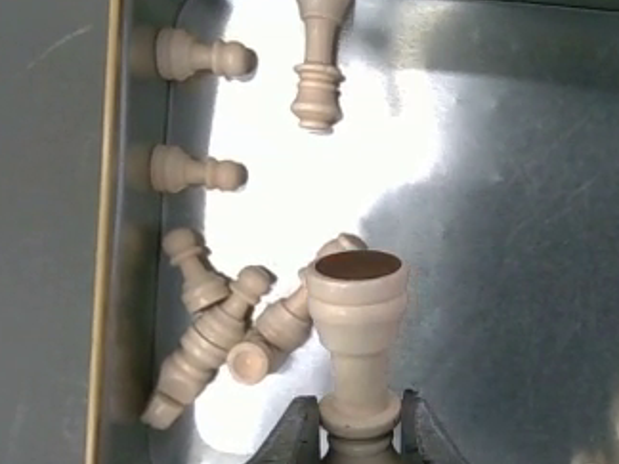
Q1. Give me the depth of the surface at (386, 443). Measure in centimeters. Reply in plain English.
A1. The depth of the surface at (386, 443) is 13.6 cm.

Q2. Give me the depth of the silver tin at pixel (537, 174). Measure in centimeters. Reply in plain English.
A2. The depth of the silver tin at pixel (537, 174) is 24.6 cm.

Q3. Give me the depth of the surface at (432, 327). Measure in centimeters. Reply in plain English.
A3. The depth of the surface at (432, 327) is 25.2 cm.

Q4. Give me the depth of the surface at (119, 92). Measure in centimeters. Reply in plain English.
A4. The depth of the surface at (119, 92) is 21.9 cm.

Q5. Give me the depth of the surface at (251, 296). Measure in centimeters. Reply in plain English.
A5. The depth of the surface at (251, 296) is 24.8 cm.

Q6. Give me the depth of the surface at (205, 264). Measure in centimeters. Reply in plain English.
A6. The depth of the surface at (205, 264) is 26.1 cm.

